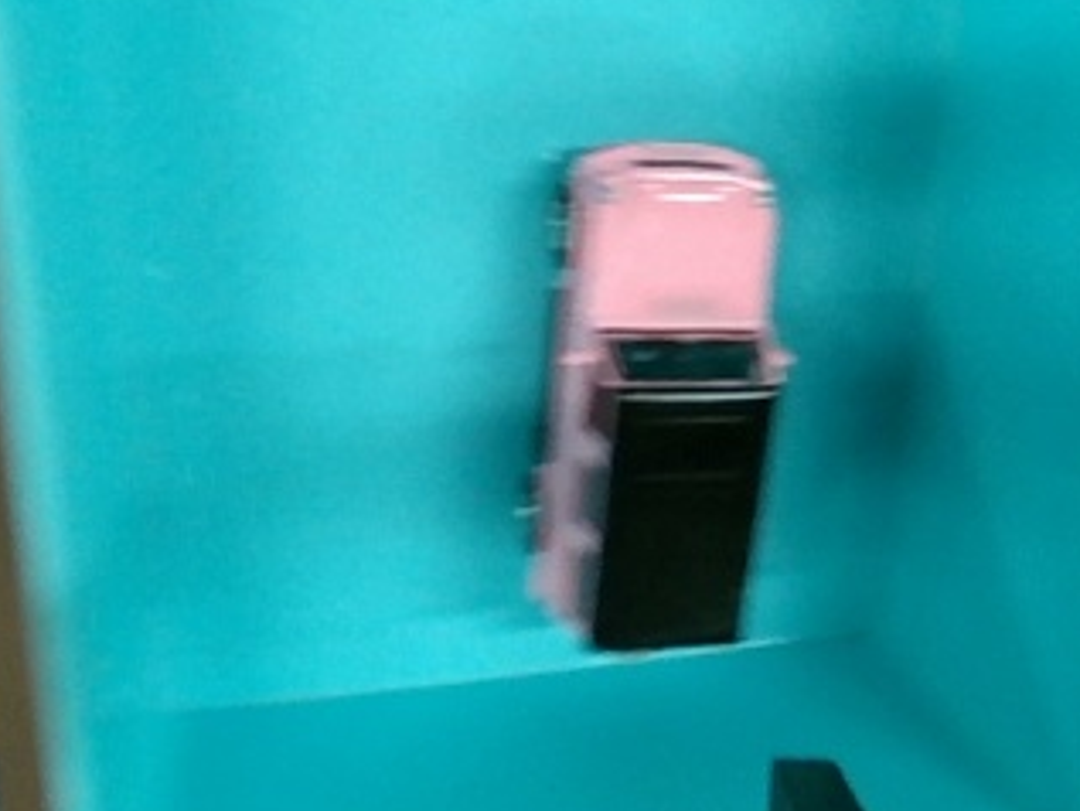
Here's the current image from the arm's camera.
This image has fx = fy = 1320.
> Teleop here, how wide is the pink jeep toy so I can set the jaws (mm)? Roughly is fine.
56 mm
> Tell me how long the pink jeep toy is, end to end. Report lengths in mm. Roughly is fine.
I'd guess 127 mm.
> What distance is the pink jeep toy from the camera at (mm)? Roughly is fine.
Depth: 318 mm.
